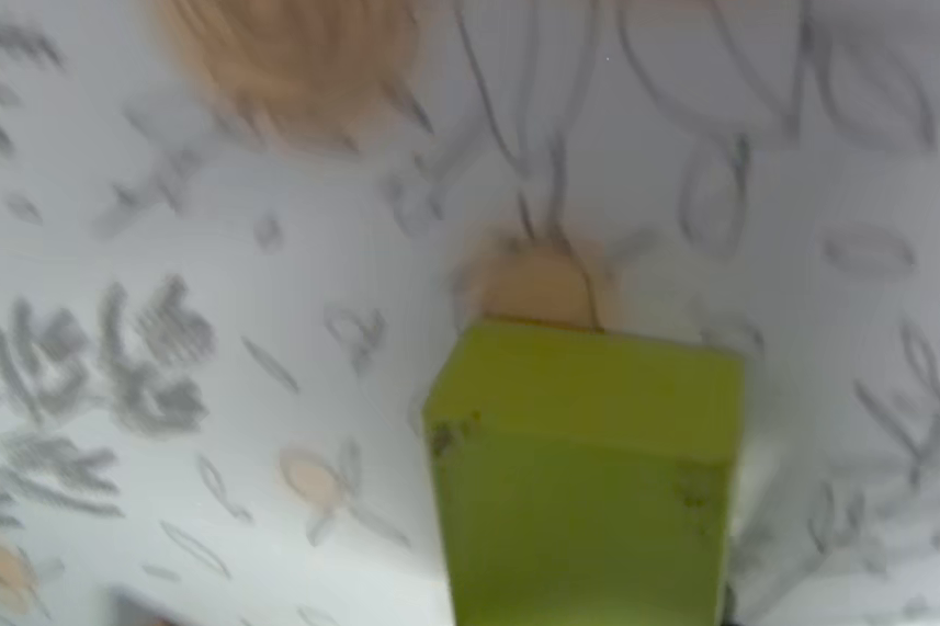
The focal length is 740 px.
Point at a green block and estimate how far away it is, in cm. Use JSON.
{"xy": [587, 431], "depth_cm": 6.9}
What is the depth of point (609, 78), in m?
0.069
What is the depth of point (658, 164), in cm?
7.2
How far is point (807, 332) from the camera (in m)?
0.076
